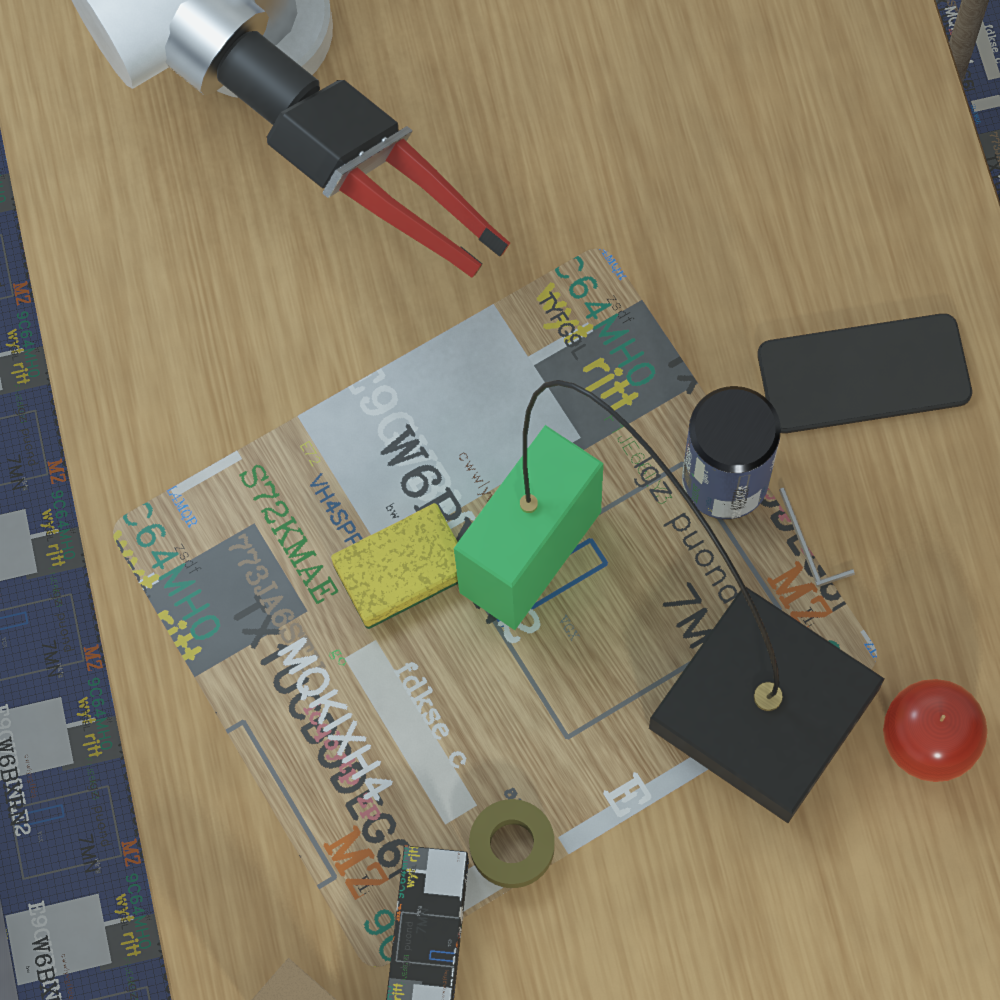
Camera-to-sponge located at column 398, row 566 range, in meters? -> 2.0
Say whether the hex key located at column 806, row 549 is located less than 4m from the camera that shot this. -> yes
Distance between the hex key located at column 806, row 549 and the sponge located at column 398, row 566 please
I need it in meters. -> 0.3
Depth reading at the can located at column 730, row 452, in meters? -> 1.9
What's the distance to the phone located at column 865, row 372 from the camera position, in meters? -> 2.1
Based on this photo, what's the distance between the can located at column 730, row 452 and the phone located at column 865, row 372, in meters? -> 0.2
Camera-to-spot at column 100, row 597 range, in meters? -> 2.0
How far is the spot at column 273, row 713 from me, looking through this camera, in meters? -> 2.0
